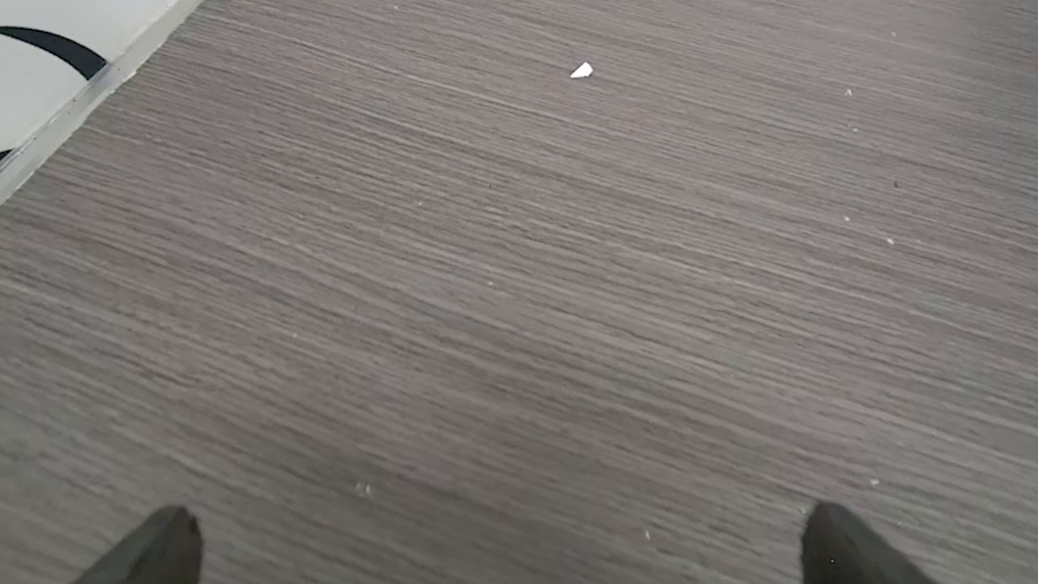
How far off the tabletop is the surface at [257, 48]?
about 0.0 centimetres
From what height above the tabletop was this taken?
about 16.3 centimetres
